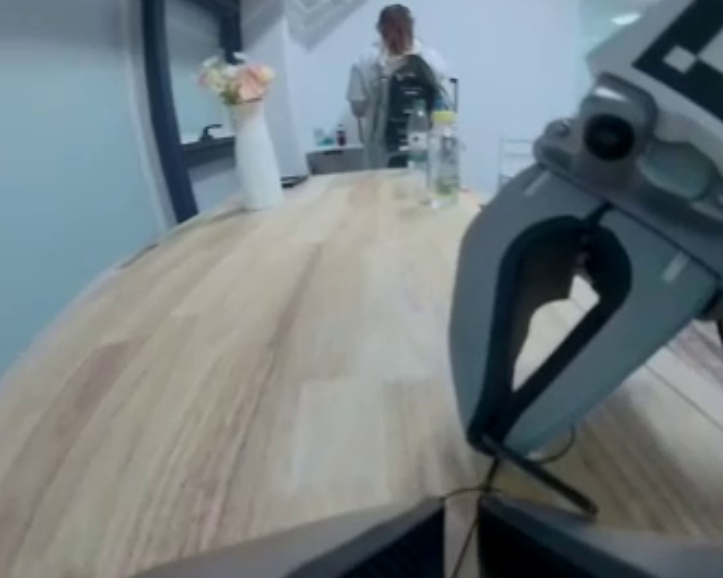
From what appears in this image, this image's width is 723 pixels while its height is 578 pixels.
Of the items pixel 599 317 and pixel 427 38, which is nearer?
pixel 599 317

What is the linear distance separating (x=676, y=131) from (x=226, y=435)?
0.872 ft

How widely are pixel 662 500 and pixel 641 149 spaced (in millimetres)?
159

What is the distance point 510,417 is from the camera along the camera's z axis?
9.9cm

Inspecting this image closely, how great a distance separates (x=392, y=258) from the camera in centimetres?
40.9

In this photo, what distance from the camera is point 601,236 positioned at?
0.350 ft

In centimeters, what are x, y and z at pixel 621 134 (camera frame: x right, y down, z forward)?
(8.4, -5.8, 8.7)

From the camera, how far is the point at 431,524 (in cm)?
8.7

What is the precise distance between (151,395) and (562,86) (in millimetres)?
4005

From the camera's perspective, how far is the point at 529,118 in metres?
2.946

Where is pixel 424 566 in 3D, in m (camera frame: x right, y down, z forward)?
(0.015, 0.086, 0.080)

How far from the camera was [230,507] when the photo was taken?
5.80 inches

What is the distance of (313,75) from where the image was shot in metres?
2.910

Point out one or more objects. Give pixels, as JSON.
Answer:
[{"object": "person", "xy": [398, 77]}]

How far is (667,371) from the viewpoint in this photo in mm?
162

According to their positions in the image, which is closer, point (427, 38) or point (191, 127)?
point (191, 127)

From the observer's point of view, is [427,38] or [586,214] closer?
[586,214]

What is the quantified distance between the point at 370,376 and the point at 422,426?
5.8cm
